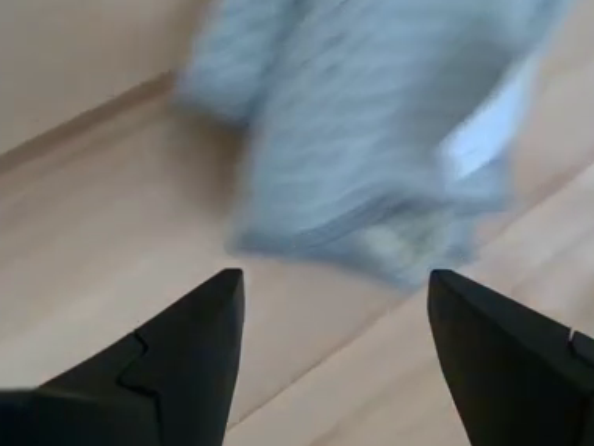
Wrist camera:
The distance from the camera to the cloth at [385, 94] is 13.3 centimeters.
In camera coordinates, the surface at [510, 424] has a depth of 7.6 centimeters.
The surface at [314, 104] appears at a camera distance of 12.7 centimeters.
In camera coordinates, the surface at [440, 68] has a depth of 13.9 centimeters.
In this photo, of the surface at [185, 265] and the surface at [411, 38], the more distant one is the surface at [185, 265].
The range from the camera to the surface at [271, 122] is 12.8 centimeters.
